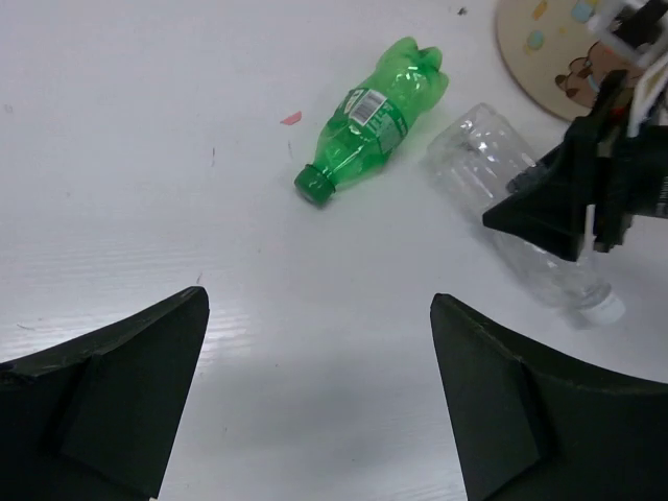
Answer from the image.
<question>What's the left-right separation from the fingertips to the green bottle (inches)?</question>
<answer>right 1.5 inches</answer>
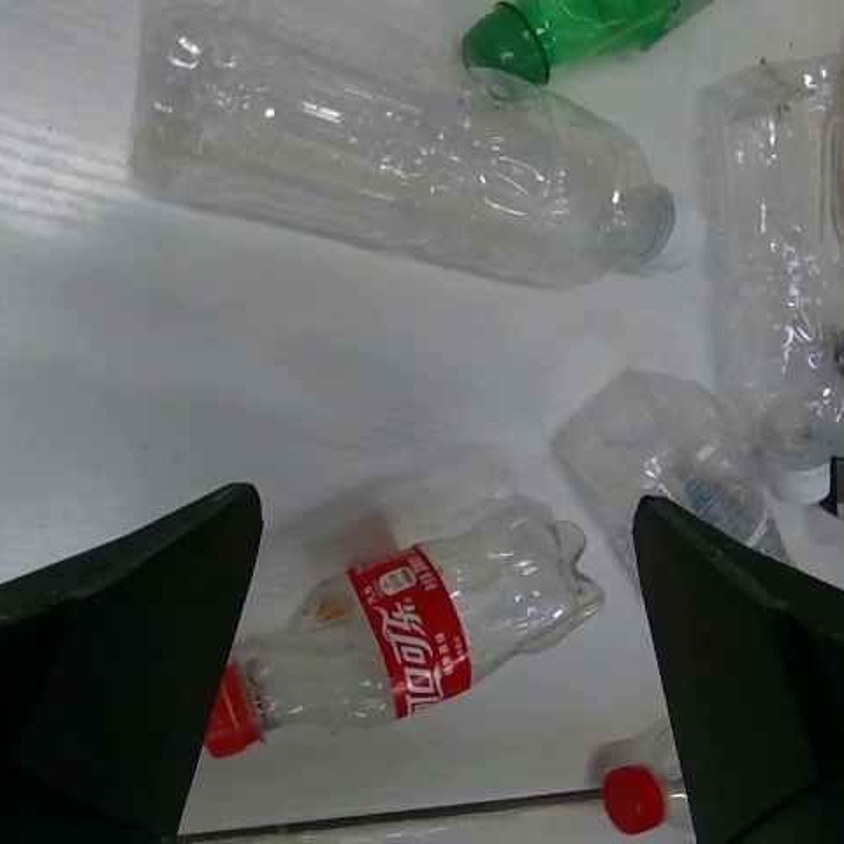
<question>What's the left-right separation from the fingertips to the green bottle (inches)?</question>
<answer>right 1.0 inches</answer>
